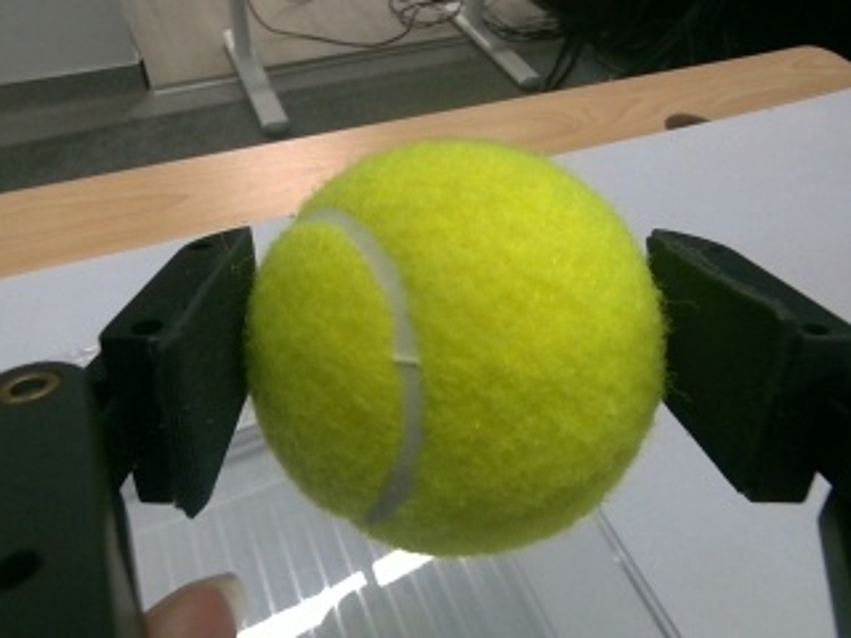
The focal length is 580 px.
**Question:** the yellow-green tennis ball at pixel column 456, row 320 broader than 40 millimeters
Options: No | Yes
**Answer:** Yes

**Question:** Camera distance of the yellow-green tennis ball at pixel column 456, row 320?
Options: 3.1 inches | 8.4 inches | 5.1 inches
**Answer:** 3.1 inches

